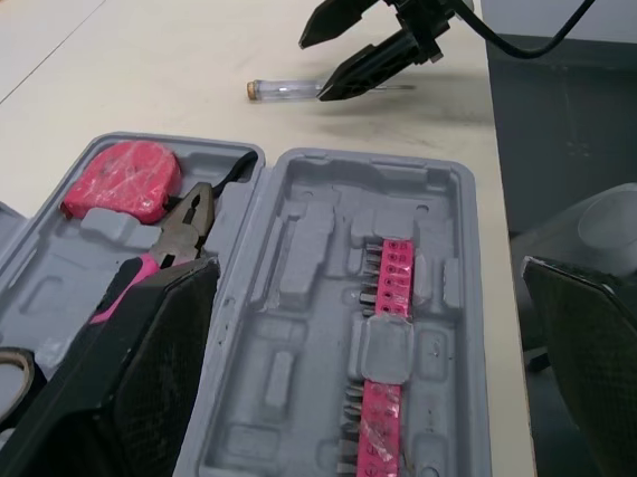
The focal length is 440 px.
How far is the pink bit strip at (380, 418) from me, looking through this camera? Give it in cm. ~18.3 centimeters
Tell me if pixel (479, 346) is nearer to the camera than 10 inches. yes
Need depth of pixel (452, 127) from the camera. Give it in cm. ~31.0 centimeters
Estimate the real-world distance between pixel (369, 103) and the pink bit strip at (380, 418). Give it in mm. ~233 millimeters
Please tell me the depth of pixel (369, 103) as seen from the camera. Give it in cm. ~33.2 centimeters
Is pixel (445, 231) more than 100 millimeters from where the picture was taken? yes
